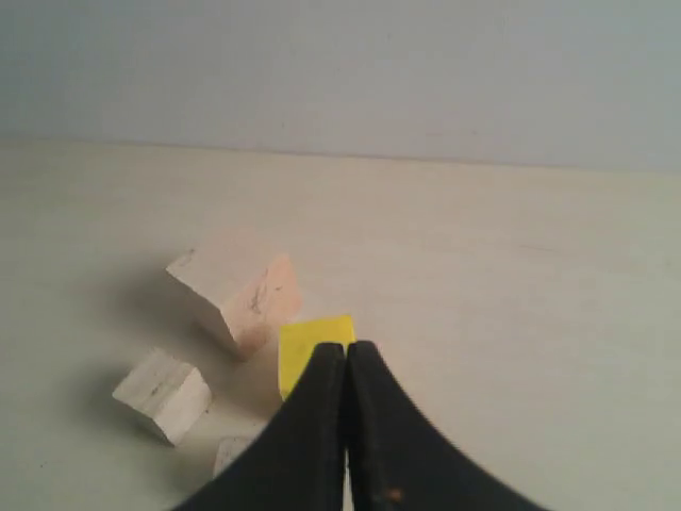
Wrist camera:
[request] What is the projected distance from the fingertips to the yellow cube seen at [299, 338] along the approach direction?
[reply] 10.1 inches
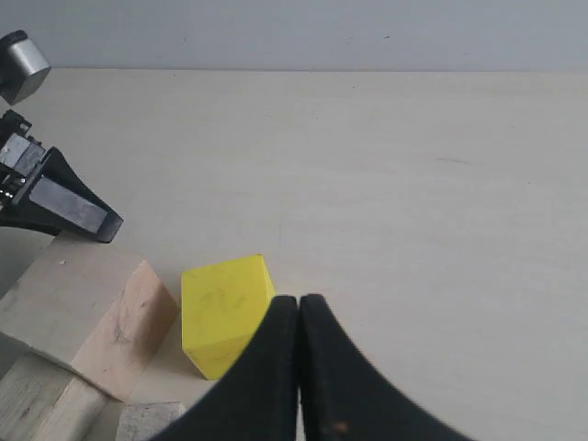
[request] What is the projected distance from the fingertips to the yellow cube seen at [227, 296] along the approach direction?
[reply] 6.6 inches
